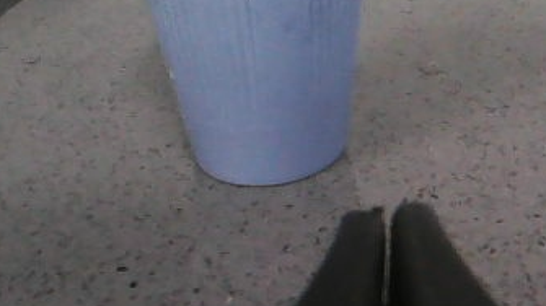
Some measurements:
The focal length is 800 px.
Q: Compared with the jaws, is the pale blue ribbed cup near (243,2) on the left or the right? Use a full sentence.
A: With respect to the fingers, the pale blue ribbed cup near (243,2) is located on the left.
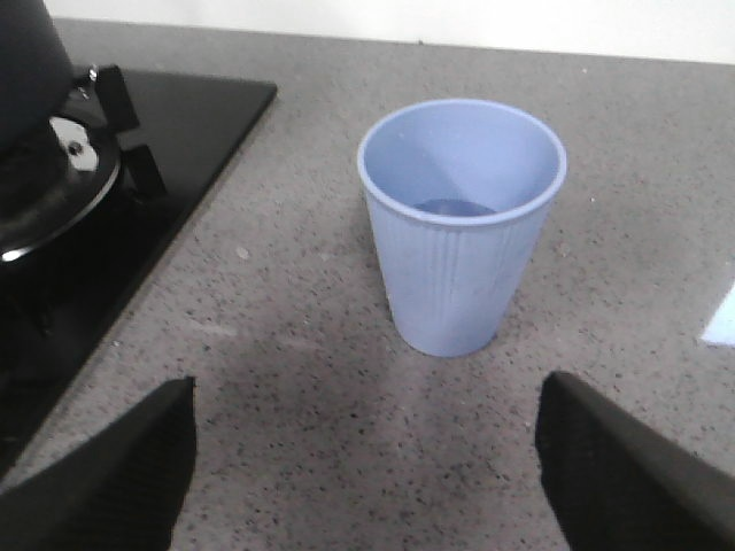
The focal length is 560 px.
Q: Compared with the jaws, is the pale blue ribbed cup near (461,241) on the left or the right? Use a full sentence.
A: With respect to the fingers, the pale blue ribbed cup near (461,241) is located on the right.
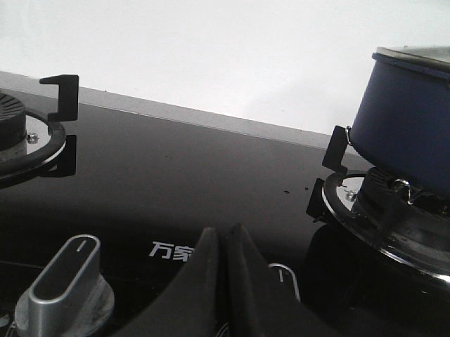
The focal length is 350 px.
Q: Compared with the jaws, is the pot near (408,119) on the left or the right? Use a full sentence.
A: With respect to the fingers, the pot near (408,119) is located on the right.
